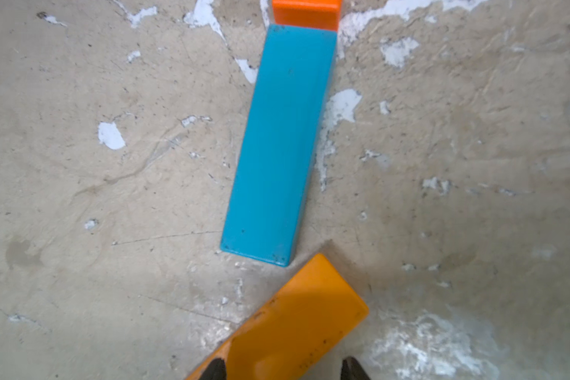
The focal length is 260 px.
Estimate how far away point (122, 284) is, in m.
0.126
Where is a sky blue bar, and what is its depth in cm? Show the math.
Location: (289, 94)
Endpoints: (244, 134), (314, 150)
Size in the image = sqrt((314 - 244)^2 + (150 - 134)^2) = 72 px
Actual size: about 2.9 cm
Depth = focal length * actual size / size in the image = 260 * 2.9 / 72 = 10.5 cm
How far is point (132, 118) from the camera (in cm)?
13.0
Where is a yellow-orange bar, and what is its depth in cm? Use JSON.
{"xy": [315, 310], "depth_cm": 10.4}
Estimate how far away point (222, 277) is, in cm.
11.9
